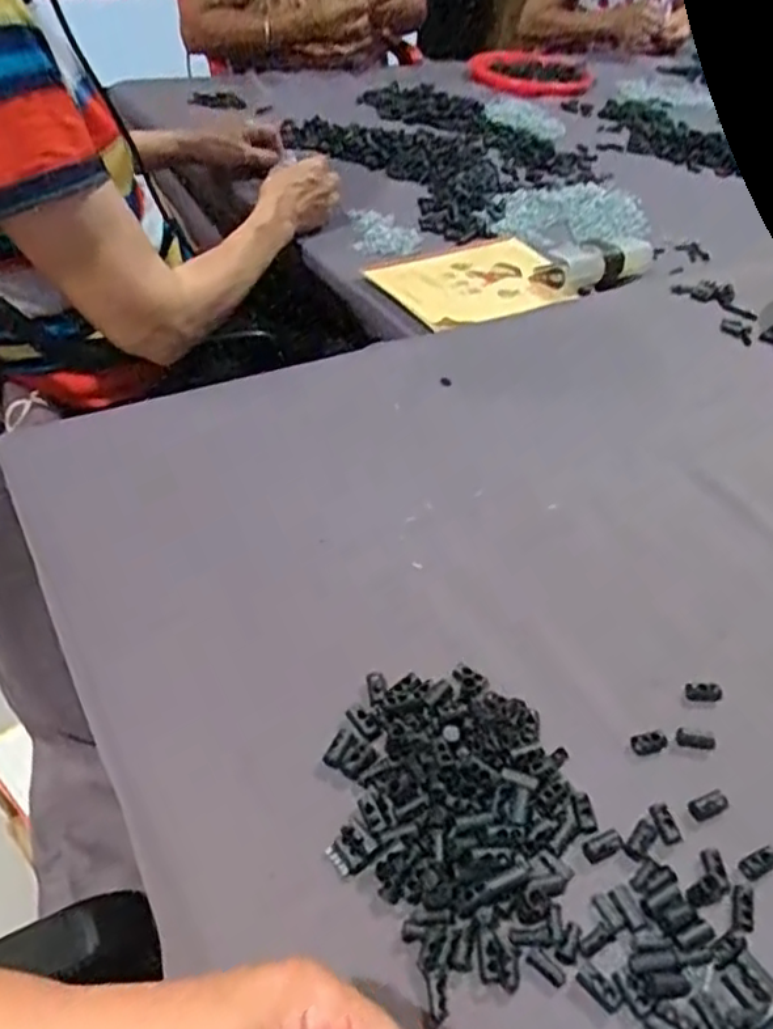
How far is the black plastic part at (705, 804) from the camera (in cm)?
38.6
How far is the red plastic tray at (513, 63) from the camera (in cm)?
151.0
